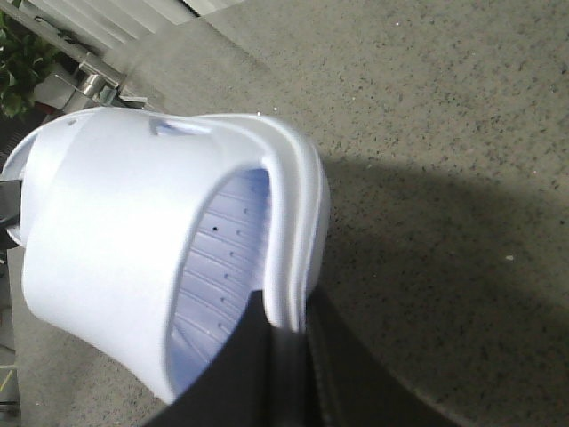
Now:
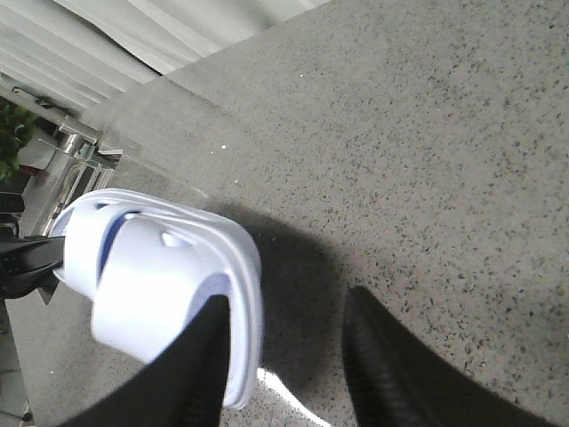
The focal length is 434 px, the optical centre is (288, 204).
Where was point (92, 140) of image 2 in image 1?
[114, 84]
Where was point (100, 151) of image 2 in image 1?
[121, 96]
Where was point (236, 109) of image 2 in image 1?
[293, 63]
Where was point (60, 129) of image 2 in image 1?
[81, 67]
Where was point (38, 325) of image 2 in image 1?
hidden
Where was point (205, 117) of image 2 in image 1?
[250, 70]
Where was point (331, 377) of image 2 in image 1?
out of view
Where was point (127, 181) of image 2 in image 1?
hidden
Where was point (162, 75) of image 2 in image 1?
[199, 16]
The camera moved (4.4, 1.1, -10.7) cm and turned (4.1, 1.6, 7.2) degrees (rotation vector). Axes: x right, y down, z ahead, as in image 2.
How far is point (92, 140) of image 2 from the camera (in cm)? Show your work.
Same point in image 1: (114, 84)
Lens distortion: small
Without the rotation = (114, 84) rotated by (-4.1, -1.6, -7.2) degrees = (91, 139)
Disparity in x = 91 - 92 = -1 px, too small to triangulate
Depth ≈ 113.1 cm
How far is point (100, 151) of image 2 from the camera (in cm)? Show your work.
Same point in image 1: (121, 96)
Lens distortion: small
Without the rotation = (121, 96) rotated by (-4.1, -1.6, -7.2) degrees = (99, 150)
Disparity in x = 99 - 100 = -1 px, too small to triangulate
Depth ≈ 109.9 cm
